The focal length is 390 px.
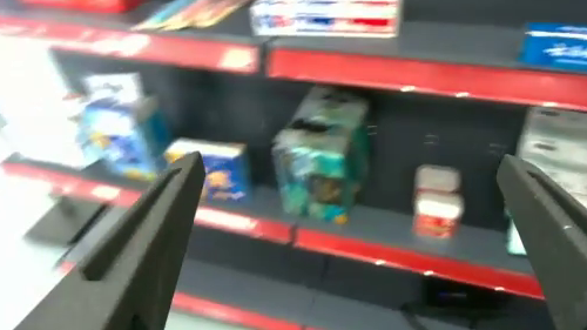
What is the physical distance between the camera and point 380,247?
30.44 inches

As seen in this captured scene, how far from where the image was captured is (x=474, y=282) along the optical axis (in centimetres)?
72.2

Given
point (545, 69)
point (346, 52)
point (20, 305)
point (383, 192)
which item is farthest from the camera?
point (20, 305)

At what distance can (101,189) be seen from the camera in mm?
1061

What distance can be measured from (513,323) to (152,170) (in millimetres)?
1042

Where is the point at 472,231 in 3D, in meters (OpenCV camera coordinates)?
(0.374, 0.140, 0.774)

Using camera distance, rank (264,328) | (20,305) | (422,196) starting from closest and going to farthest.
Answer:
(422,196) → (264,328) → (20,305)

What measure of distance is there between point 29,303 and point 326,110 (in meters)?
1.376

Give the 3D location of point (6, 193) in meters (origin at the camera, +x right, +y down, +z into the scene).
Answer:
(-1.364, 0.138, 1.953)

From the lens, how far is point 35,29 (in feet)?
2.453

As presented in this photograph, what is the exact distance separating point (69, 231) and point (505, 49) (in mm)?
1801

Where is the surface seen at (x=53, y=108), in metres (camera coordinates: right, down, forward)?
(-0.627, -0.146, 1.075)

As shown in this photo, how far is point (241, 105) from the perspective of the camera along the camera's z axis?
1004 mm

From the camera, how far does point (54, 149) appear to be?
1131 mm

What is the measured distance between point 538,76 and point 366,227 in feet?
1.490

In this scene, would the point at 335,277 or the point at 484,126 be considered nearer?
the point at 484,126

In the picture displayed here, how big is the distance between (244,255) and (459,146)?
2.469ft

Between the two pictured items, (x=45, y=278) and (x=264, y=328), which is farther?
(x=45, y=278)

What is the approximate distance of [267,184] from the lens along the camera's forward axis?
3.102 feet

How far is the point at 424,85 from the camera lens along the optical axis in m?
0.505

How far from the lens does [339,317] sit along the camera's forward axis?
1060 millimetres

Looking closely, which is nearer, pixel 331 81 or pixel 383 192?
pixel 331 81

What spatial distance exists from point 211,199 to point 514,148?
69.9 cm
